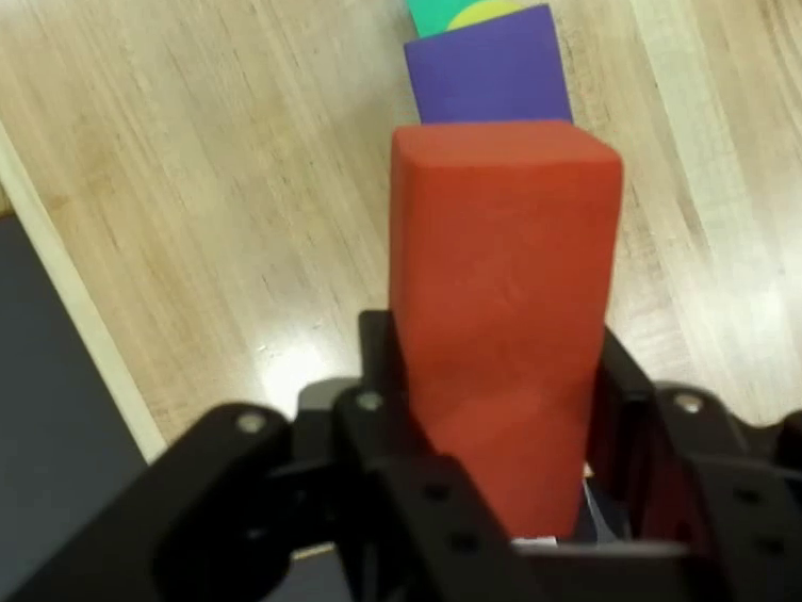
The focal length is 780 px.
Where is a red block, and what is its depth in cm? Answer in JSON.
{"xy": [506, 245], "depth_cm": 13.1}
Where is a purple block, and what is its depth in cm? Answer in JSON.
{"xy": [490, 68], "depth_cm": 19.5}
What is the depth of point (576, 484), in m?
0.15
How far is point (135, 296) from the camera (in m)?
0.48
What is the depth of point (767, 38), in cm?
39.0
